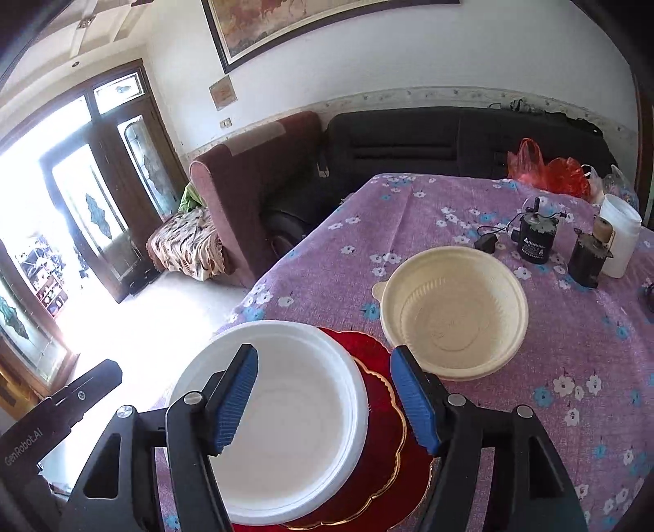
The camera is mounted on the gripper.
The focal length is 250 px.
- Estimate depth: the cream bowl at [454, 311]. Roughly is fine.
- 25 cm
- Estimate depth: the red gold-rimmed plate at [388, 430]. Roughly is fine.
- 16 cm
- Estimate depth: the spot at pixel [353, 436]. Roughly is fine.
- 11 cm
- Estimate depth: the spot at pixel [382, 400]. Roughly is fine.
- 18 cm
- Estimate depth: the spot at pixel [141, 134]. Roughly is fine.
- 199 cm
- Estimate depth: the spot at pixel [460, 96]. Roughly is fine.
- 100 cm
